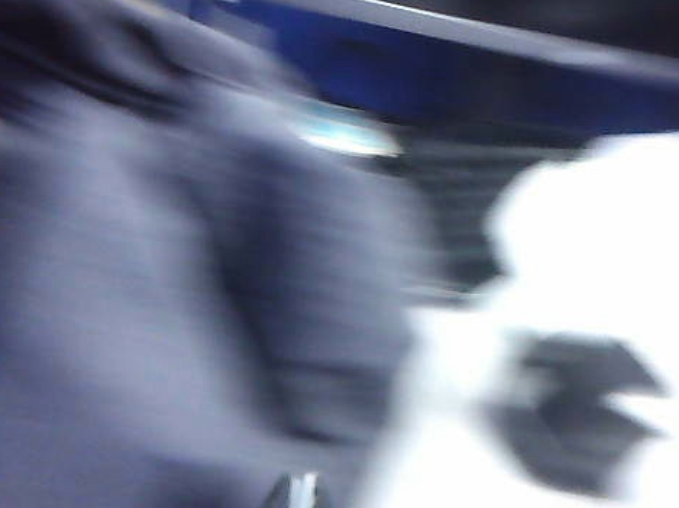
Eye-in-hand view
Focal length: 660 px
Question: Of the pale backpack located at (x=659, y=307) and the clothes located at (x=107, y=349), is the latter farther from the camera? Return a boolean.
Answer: False

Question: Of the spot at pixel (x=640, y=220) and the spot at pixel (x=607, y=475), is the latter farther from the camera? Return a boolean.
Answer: False

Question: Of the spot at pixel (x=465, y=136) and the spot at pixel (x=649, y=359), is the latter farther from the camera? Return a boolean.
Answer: False

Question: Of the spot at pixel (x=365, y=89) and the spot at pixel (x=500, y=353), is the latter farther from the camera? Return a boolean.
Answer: False

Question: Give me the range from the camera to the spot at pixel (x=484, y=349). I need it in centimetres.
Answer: 39.2

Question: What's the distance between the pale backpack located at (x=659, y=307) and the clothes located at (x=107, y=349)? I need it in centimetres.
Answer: 28.3

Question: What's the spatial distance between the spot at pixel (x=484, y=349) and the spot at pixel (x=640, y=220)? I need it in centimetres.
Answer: 12.1

